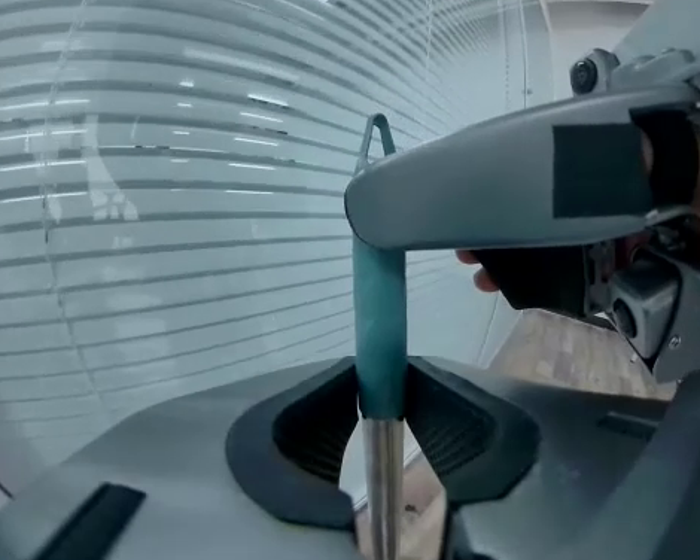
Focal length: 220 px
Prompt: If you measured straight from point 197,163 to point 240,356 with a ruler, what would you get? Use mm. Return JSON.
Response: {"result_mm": 166}

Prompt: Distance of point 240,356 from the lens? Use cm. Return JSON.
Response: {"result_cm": 20.2}

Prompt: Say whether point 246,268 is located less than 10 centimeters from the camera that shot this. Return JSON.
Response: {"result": false}

